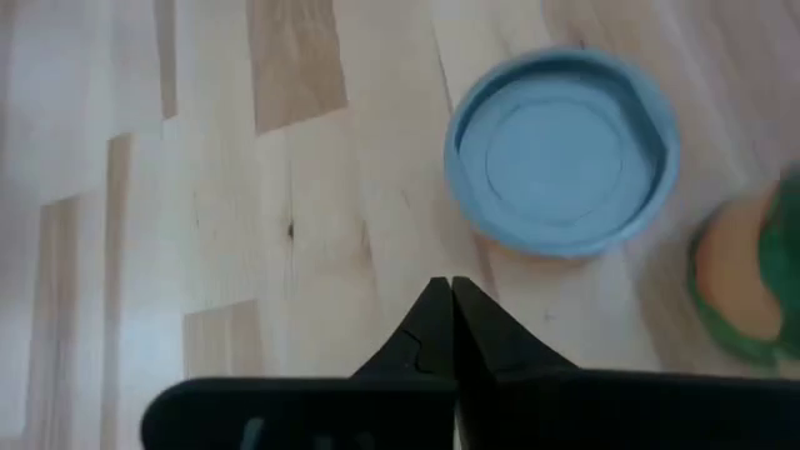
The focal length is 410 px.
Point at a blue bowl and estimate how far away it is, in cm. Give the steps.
Pixel: (564, 149)
Edge pixels: (444, 152), (679, 152)
Apparent size = 679 − 444 = 235 px
Actual size ≈ 6.3 cm
Depth = focal length × actual size / apparent size = 410 × 6.3 / 235 = 11.0 cm
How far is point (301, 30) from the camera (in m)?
0.195
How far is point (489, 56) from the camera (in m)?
0.165
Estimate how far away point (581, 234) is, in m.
0.111
